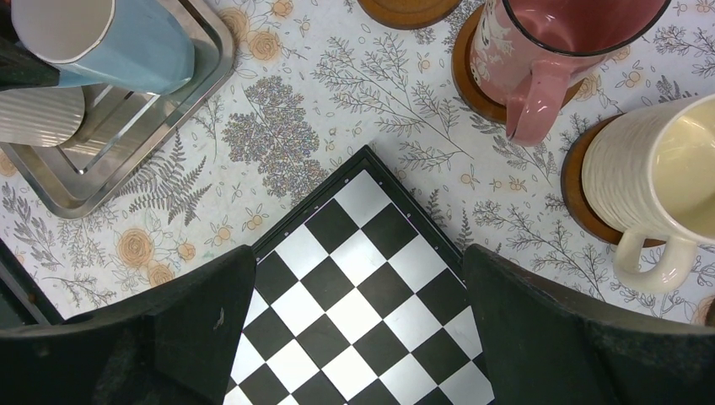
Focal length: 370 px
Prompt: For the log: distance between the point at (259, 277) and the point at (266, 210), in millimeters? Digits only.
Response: 63

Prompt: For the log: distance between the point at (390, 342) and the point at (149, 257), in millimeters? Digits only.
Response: 253

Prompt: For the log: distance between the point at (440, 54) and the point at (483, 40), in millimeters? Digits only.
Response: 80

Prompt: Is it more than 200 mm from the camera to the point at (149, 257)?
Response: Yes.

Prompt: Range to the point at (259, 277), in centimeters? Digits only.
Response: 32.6

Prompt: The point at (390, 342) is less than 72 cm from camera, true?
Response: Yes.

